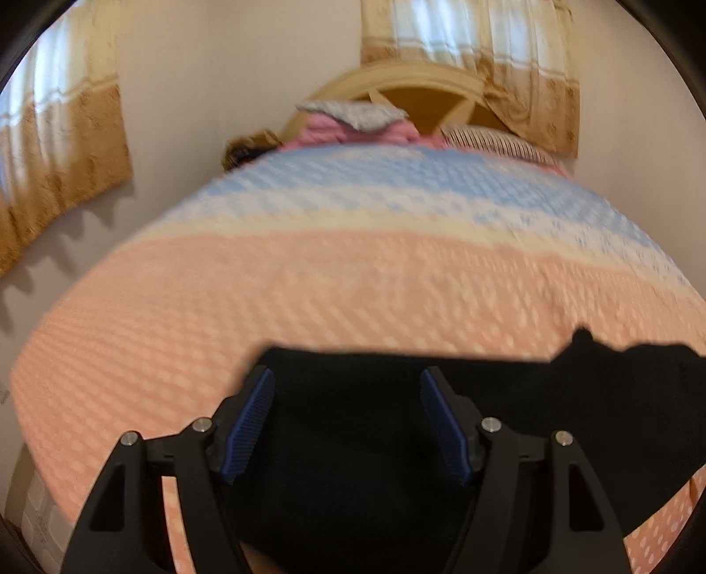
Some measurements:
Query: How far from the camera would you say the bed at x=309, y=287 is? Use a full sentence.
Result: The estimated depth of the bed at x=309, y=287 from the camera is 9.9 in.
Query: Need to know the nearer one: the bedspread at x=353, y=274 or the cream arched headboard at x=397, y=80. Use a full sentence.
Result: In the comparison between the bedspread at x=353, y=274 and the cream arched headboard at x=397, y=80, the closer to the camera is the bedspread.
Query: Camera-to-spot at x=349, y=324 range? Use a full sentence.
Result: The spot at x=349, y=324 has a depth from the camera of 8.3 in.
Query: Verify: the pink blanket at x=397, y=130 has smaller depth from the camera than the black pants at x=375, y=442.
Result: no
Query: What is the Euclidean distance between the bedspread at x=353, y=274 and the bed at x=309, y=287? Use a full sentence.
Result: The vector from the bedspread at x=353, y=274 to the bed at x=309, y=287 has a length of 1.8 in.
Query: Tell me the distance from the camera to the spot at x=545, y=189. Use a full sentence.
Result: The camera depth at the spot at x=545, y=189 is 23.0 in.
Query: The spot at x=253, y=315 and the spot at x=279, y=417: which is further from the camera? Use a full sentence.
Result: Of the spot at x=253, y=315 and the spot at x=279, y=417, the one farther from the camera is the spot at x=253, y=315.
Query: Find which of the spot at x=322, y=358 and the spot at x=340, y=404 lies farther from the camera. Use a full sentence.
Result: Comparing how far the spot at x=322, y=358 and the spot at x=340, y=404 are from the camera, the farther is the spot at x=322, y=358.
